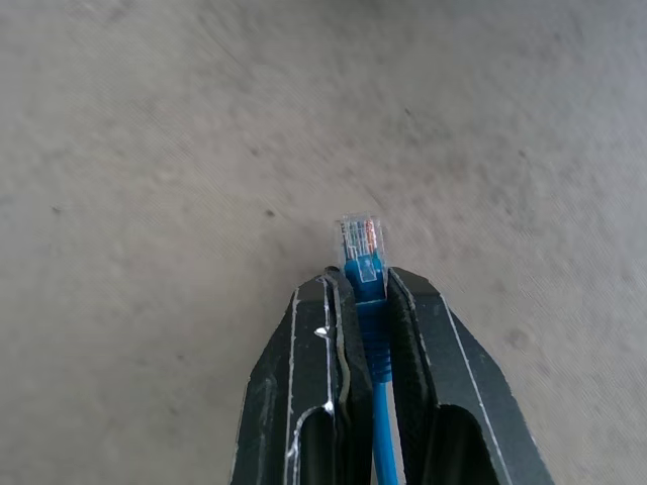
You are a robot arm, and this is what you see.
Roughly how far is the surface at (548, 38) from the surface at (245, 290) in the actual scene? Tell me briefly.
Just about 0.124 m.
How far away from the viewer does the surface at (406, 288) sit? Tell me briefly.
Maybe 0.081 m.
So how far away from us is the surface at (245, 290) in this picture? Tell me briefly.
0.113 m.
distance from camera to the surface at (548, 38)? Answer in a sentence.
The depth is 0.126 m.
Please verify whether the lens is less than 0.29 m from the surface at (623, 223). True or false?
True.
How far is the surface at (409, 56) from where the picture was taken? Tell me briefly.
0.123 m from the camera.
